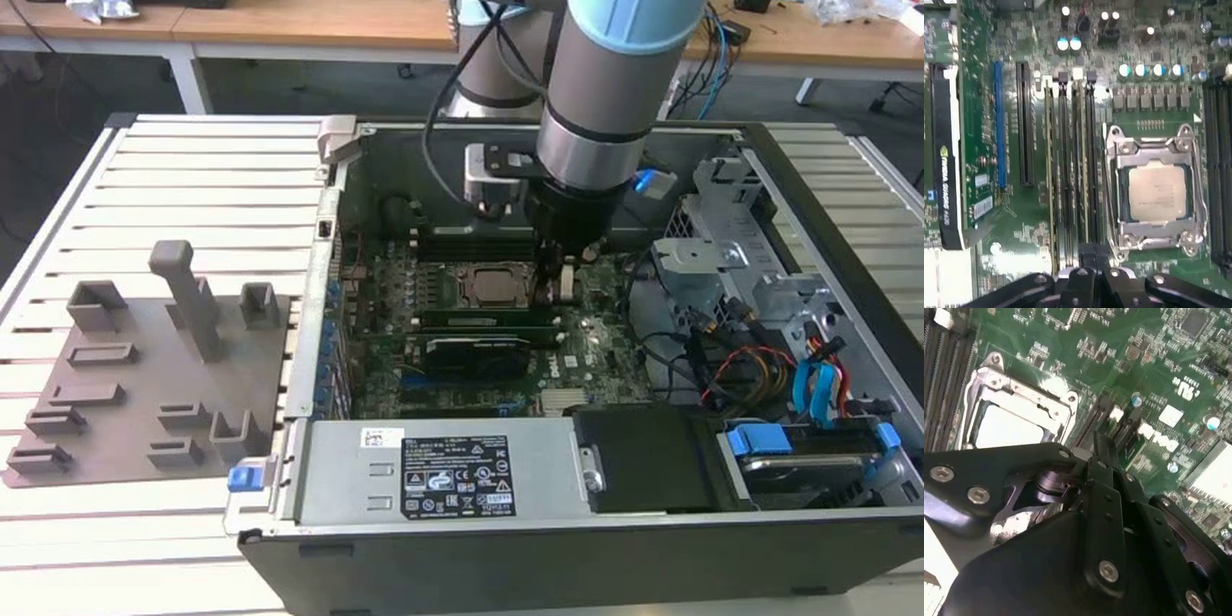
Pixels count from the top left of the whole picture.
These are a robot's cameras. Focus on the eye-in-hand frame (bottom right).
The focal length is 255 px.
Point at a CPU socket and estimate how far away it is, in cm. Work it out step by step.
Location: (1016, 423)
Edges: (964, 398), (1075, 415)
Span in the image = sqrt((1075 - 964)^2 + (415 - 398)^2) = 112 px
Real span ≈ 7.9 cm
Distance = focal length * real span / span in the image = 255 * 7.9 / 112 = 18.0 cm
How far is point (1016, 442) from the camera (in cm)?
18.8
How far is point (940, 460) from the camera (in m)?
0.078
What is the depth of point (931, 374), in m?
0.173
